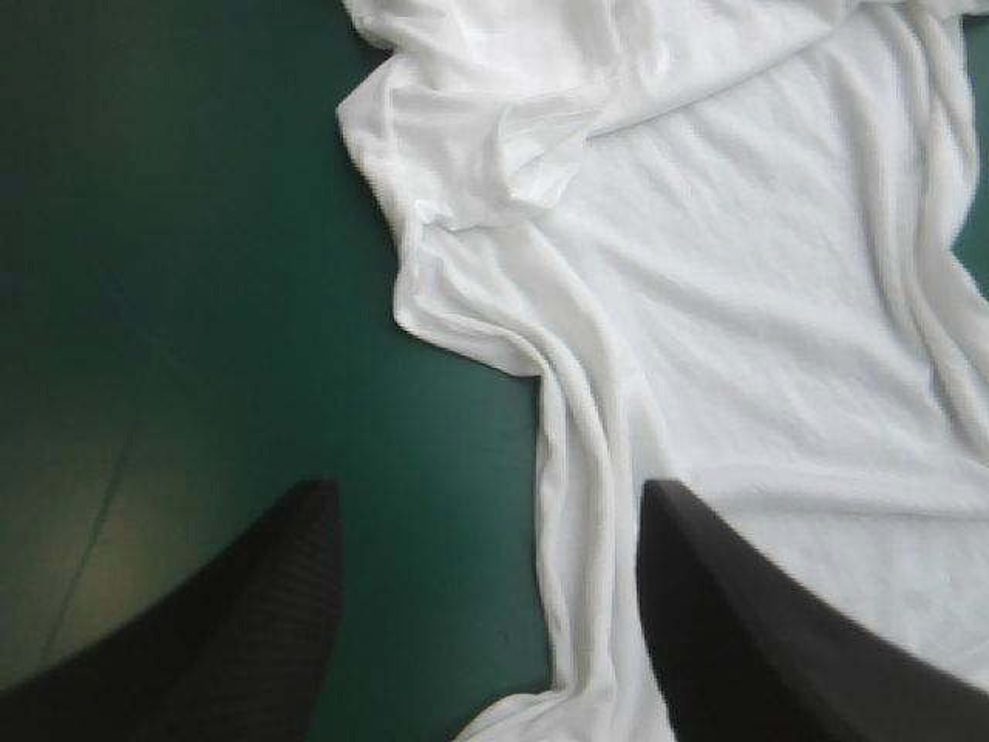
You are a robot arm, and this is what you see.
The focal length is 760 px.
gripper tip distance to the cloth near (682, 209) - 12.1 in.
